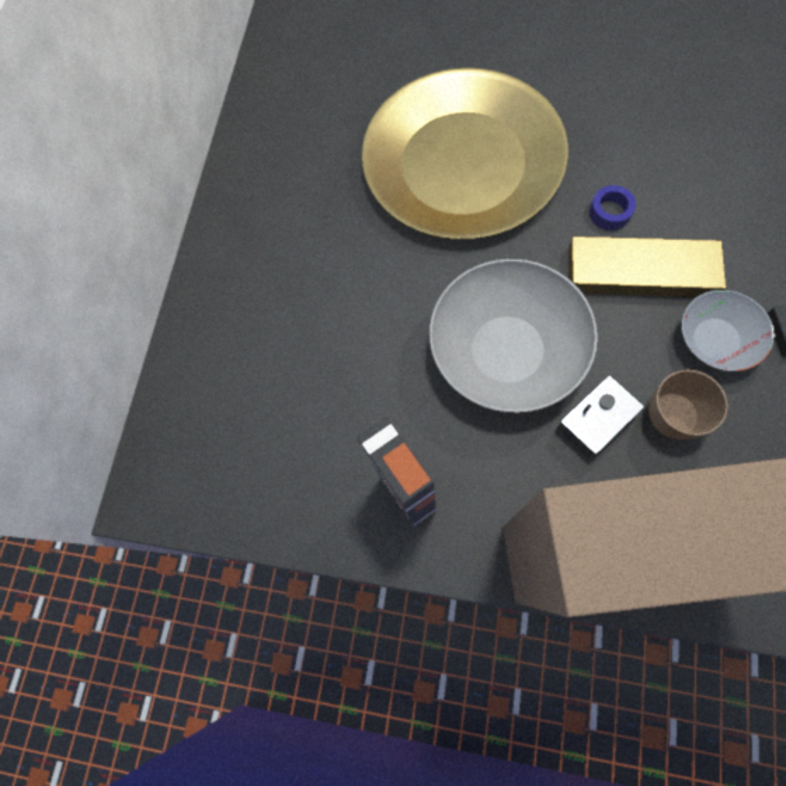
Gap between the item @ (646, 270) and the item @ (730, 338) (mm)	7
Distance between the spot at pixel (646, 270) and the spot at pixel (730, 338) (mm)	115
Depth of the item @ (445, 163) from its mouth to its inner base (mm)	23
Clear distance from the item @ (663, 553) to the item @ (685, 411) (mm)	58
